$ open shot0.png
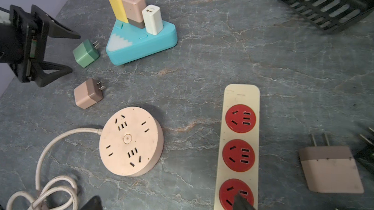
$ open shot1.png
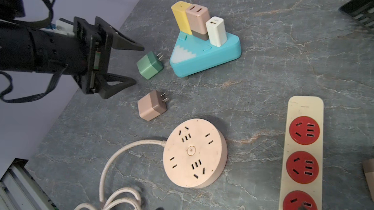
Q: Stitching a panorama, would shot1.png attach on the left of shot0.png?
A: yes
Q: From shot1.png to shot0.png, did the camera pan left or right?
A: right
